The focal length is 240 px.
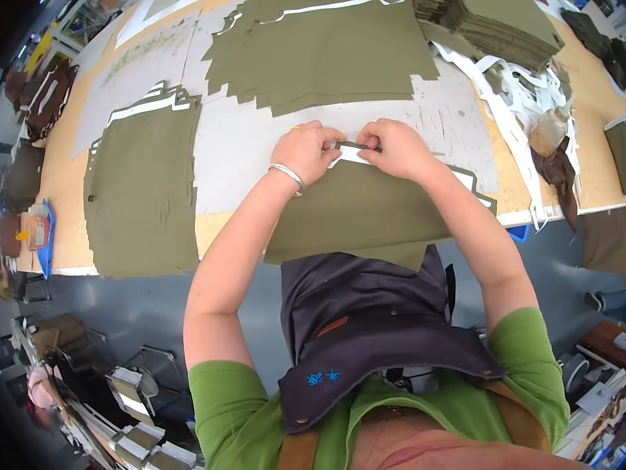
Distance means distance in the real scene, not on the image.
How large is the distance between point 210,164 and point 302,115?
182 millimetres

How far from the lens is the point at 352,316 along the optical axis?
420 mm

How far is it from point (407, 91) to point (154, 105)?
1.740ft

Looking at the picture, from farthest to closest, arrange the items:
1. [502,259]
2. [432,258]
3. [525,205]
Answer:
1. [432,258]
2. [525,205]
3. [502,259]

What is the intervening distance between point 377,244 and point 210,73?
47.8 cm

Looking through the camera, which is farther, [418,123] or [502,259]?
[418,123]

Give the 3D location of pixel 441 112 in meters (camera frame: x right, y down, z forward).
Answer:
(0.221, -0.214, 0.339)

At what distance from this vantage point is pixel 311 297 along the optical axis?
462 millimetres

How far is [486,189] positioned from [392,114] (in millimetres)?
204

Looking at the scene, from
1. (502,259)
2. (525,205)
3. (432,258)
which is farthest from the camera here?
(432,258)

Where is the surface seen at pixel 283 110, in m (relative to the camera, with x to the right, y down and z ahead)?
(-0.053, -0.213, 0.374)

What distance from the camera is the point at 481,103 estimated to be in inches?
12.88

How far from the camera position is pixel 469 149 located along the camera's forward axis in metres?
0.329

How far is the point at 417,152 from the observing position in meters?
0.271

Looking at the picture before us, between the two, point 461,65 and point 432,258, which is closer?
point 461,65

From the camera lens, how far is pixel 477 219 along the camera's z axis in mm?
247

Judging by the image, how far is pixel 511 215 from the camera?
0.318 meters

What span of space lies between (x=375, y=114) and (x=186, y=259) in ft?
1.364

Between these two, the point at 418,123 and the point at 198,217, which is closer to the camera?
the point at 418,123

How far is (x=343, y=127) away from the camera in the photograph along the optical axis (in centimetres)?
36.3

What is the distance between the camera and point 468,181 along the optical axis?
327 millimetres

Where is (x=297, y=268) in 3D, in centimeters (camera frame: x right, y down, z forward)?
(-3.3, 7.0, 51.0)

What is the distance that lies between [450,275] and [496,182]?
24.5 centimetres
